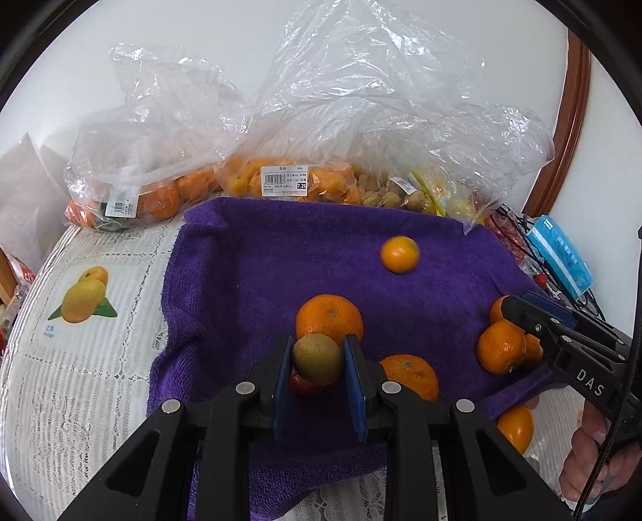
Please tell me the depth of the point at (x=437, y=317) as seen from the camera. Tell me briefly. Answer: Maybe 193 mm.
The point at (x=315, y=458) closer than the point at (x=223, y=238)? Answer: yes
How far do you reckon the point at (x=361, y=406) is from the point at (x=437, y=317)? Tell me briefly. Answer: About 150 mm, straight-line.
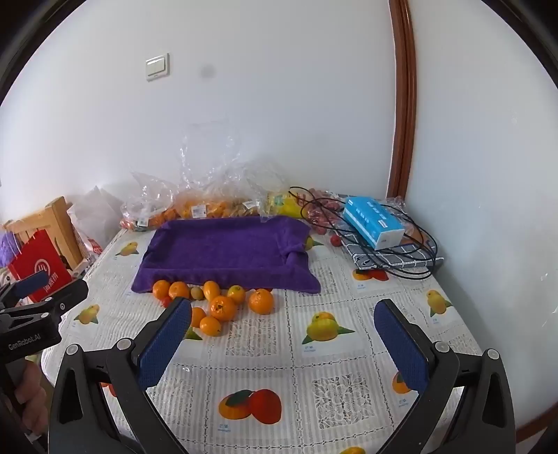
Please tell me the depth of the point at (x=303, y=319) as seen from the camera. Tell me briefly. Answer: Maybe 342 mm.
The point at (x=147, y=190) closer than the point at (x=344, y=126)? Answer: yes
How far do you reckon the point at (x=147, y=190) is from the point at (x=405, y=199)? Tell me briefly. Answer: About 829 mm, straight-line.
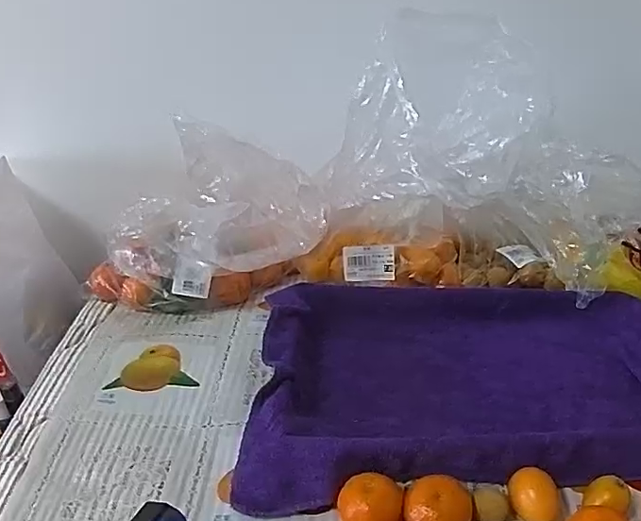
Please tell me the depth of the point at (x=629, y=284) as seen from the camera. Tell me briefly. Answer: Maybe 560 mm.
The point at (x=528, y=436) closer than the point at (x=396, y=149)? Answer: yes
How far do you reckon the point at (x=413, y=191) is from the point at (x=77, y=237)? Tell me briefly. Answer: About 505 mm, straight-line.
